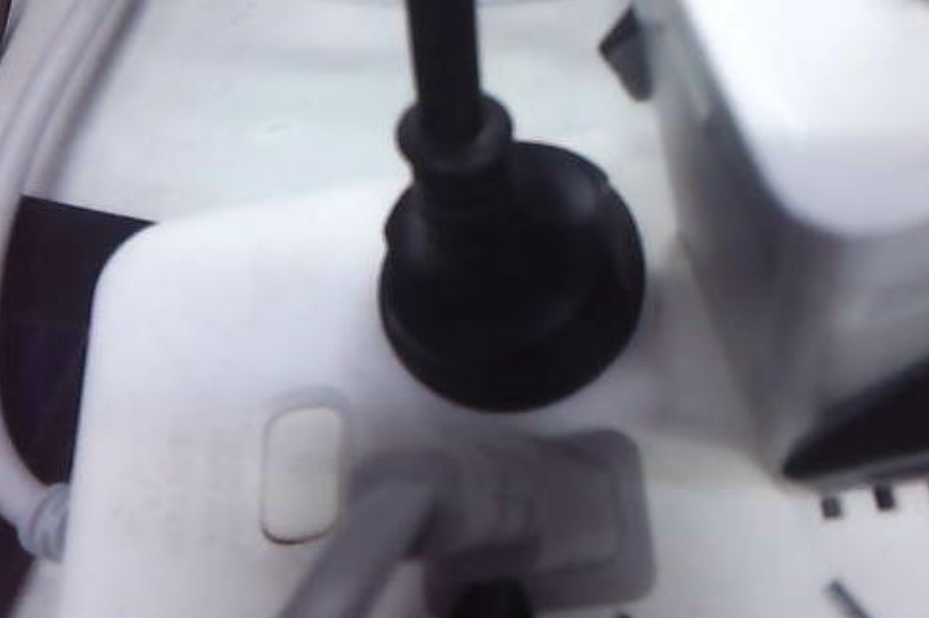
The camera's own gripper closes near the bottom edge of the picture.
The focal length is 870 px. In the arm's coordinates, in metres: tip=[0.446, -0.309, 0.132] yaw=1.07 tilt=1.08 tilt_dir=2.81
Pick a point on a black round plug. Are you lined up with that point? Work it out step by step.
Black round plug: at (507, 273)
Spot straight below the gripper: (495, 595)
Offset right in the picture ≈ 0.004 m
Offset up in the picture ≈ 0.033 m
Picture right, in the arm's axes = (cos(yaw), sin(yaw)) = (cos(1.07), sin(1.07)) = (0.480, 0.877)
Picture up, in the arm's axes = (-sin(yaw), cos(yaw)) = (-0.877, 0.480)
Move = offset right × picture right + offset up × picture up = 0.004 × (0.480, 0.877) + 0.033 × (-0.877, 0.480) = (-0.027, 0.019) m
Goal = tip + move = (0.446, -0.309) + (-0.027, 0.019) = (0.419, -0.290) m
Length of the move = √((-0.027)² + 0.019²) = 0.033 m
Lined up (within 0.02 m)? 0.033 ≥ 0.02, so no
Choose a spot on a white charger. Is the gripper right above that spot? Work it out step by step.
White charger: at (853, 110)
Spot straight below the gripper: (495, 595)
Offset right in the picture ≈ 0.041 m
Offset up in the picture ≈ 0.016 m
Picture right, in the arm's axes = (cos(yaw), sin(yaw)) = (cos(1.07), sin(1.07)) = (0.480, 0.877)
Picture up, in the arm's axes = (-sin(yaw), cos(yaw)) = (-0.877, 0.480)
Move = offset right × picture right + offset up × picture up = 0.041 × (0.480, 0.877) + 0.016 × (-0.877, 0.480) = (0.006, 0.044) m
Goal = tip + move = (0.446, -0.309) + (0.006, 0.044) = (0.452, -0.265) m
Length of the move = √(0.006² + 0.044²) = 0.044 m
Lined up (within 0.02 m)? 0.044 ≥ 0.02, so no
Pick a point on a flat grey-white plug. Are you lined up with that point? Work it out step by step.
Flat grey-white plug: at (536, 513)
Spot straight below the gripper: (495, 595)
Offset right in the picture ≈ 0.003 m
Offset up in the picture ≈ 0.009 m
Picture right, in the arm's axes = (cos(yaw), sin(yaw)) = (cos(1.07), sin(1.07)) = (0.480, 0.877)
Picture up, in the arm's axes = (-sin(yaw), cos(yaw)) = (-0.877, 0.480)
Move = offset right × picture right + offset up × picture up = 0.003 × (0.480, 0.877) + 0.009 × (-0.877, 0.480) = (-0.006, 0.007) m
Goal = tip + move = (0.446, -0.309) + (-0.006, 0.007) = (0.440, -0.302) m
Length of the move = √((-0.006)² + 0.007²) = 0.009 m
Lined up (within 0.02 m)? 0.009 < 0.02, so yes
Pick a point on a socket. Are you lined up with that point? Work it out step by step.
Socket: at (200, 359)
Spot straight below the gripper: (495, 595)
Offset right in the picture ≈ -0.051 m
Offset up in the picture ≈ 0.036 m
Picture right, in the arm's axes = (cos(yaw), sin(yaw)) = (cos(1.07), sin(1.07)) = (0.480, 0.877)
Picture up, in the arm's axes = (-sin(yaw), cos(yaw)) = (-0.877, 0.480)
Move = offset right × picture right + offset up × picture up = -0.051 × (0.480, 0.877) + 0.036 × (-0.877, 0.480) = (-0.056, -0.027) m
Goal = tip + move = (0.446, -0.309) + (-0.056, -0.027) = (0.390, -0.336) m
Length of the move = √((-0.056)² + (-0.027)²) = 0.062 m
Lined up (within 0.02 m)? 0.062 ≥ 0.02, so no
